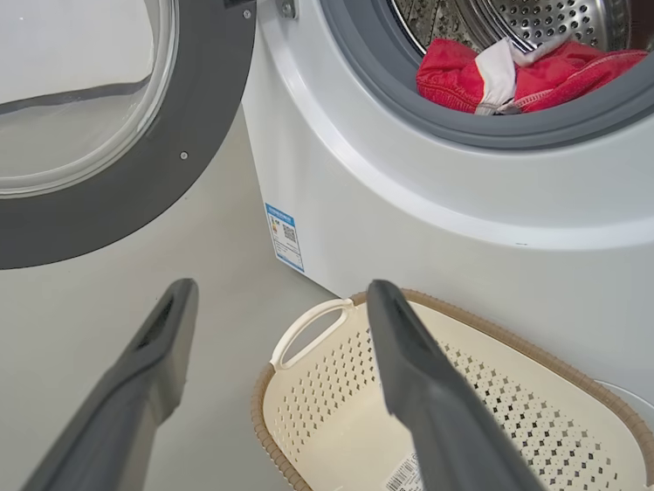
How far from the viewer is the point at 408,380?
84mm

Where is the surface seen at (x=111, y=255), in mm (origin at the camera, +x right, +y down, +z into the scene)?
(-442, 20, 823)

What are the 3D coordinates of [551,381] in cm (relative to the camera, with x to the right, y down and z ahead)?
(19.9, 12.3, 40.9)

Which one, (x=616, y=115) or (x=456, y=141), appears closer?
(x=616, y=115)

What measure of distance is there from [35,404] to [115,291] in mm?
236

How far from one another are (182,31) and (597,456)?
1.728 feet

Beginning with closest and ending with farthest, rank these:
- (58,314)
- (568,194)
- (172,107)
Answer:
(568,194)
(172,107)
(58,314)

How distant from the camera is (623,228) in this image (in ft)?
1.090

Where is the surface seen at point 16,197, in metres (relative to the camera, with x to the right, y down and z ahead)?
(-0.284, -0.045, 0.355)

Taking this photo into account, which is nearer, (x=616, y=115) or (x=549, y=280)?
(x=616, y=115)

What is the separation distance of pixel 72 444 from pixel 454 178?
40.2 centimetres

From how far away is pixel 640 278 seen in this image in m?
0.330

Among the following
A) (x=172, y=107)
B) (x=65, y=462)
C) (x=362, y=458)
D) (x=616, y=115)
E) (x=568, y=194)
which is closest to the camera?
(x=65, y=462)

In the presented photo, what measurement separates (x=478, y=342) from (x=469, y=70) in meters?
0.259

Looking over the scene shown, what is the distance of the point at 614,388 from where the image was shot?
393 millimetres

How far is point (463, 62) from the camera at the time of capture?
41.2cm

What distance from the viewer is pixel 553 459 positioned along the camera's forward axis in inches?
17.04

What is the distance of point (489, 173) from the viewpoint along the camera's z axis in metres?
0.392

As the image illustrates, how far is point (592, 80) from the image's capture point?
33.6 cm

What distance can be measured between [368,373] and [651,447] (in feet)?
0.915

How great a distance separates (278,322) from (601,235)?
443 mm

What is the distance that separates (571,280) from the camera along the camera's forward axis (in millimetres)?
370

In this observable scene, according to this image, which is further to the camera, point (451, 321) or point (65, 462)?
point (451, 321)
